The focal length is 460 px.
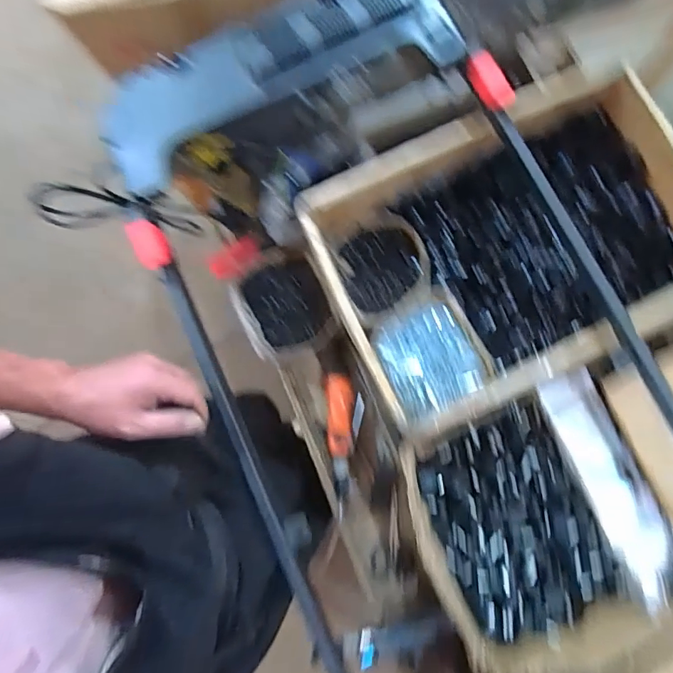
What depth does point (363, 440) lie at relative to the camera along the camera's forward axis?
2.646 ft

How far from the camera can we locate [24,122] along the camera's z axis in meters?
1.712

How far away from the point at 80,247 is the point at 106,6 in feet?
4.616

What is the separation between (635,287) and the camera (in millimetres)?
664

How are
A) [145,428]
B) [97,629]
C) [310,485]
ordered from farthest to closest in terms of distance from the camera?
1. [310,485]
2. [145,428]
3. [97,629]

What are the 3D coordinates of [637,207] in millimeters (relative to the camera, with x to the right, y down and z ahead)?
(464, -198, 650)

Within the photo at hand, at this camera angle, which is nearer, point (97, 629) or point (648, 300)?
point (97, 629)

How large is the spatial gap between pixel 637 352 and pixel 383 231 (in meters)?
0.394

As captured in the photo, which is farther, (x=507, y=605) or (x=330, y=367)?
(x=330, y=367)

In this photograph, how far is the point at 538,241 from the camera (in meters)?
0.678

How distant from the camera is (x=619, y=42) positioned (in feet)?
2.916

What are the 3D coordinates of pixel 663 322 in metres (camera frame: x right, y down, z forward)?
(0.433, -0.018, 0.564)

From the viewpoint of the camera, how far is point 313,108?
65.5 centimetres

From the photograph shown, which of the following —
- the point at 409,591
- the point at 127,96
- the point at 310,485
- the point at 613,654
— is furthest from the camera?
the point at 127,96

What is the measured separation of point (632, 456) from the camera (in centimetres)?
63.5

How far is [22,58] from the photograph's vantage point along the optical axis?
1694mm

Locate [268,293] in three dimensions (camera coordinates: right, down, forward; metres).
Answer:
(-0.103, -0.071, 0.755)

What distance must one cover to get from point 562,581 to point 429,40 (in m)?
0.766

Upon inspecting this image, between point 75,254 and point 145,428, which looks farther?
point 75,254

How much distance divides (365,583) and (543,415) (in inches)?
14.68

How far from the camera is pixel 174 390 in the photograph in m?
0.530

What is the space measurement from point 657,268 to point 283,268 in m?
0.589

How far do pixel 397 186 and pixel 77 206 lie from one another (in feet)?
1.555
